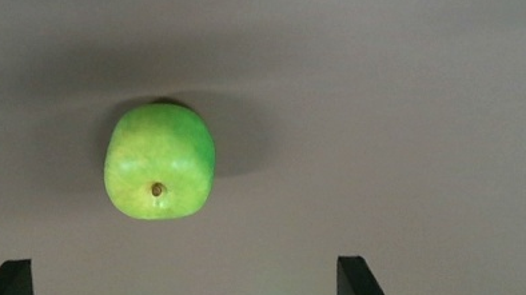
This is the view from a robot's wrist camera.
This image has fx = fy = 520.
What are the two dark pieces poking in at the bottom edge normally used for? They look like the gripper's fingers, which are used for grasping and picking things up.
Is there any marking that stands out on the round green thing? Yes, it has a small brown spot near its lower edge, with a few shiny highlights on its skin.
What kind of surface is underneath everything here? It's a plain, smooth, greyish surface with soft shadows on it.
Gripper pointing at the apple seen at <160, 162> with under 0.01 m of offset from its axis? Answer yes or no. no
How far is the apple seen at <160, 162> beyond where the jaws currently end, along the gripper axis? Use m. Digits only. 0.17
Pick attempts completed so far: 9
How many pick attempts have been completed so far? 9 pick attempts
